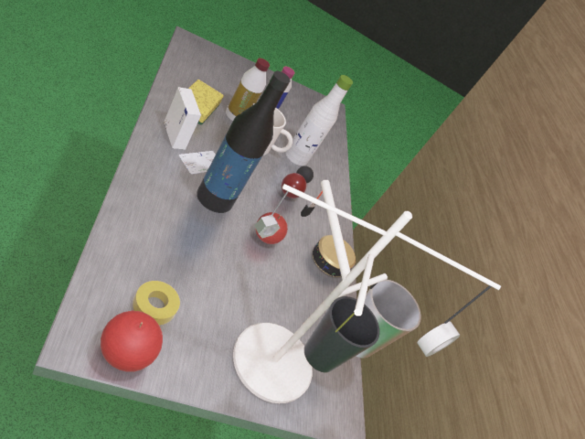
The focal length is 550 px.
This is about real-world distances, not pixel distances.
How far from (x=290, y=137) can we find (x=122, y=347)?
0.645 m

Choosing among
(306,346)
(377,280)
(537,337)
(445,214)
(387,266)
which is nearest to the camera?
(306,346)

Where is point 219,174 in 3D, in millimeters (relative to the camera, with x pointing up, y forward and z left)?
(82, 1002, 132)

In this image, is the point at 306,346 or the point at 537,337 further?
the point at 537,337

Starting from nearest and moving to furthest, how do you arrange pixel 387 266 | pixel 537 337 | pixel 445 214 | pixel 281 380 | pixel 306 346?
pixel 306 346, pixel 281 380, pixel 537 337, pixel 445 214, pixel 387 266

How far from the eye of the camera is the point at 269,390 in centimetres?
84.6

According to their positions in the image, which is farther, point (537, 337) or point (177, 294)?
point (537, 337)

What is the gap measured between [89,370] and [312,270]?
46.9 cm

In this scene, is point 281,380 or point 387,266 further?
point 387,266

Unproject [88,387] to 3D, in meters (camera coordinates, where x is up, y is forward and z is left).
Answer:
(-0.232, 0.762, 0.282)

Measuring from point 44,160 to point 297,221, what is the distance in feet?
4.169

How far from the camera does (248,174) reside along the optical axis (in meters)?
1.006

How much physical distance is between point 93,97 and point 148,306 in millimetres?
1769

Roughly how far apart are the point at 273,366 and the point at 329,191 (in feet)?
0.963

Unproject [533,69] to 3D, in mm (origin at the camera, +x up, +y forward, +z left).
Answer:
(358, 1322, -577)

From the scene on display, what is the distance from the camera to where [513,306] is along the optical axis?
43.49 inches

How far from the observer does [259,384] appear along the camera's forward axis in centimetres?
84.4

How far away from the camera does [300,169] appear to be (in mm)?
1229

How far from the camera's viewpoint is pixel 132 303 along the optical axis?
84.9cm

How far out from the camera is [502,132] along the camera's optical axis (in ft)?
4.422

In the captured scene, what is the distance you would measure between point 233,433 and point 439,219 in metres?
0.886

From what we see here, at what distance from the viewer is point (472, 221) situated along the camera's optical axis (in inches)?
52.41

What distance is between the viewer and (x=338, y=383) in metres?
0.933
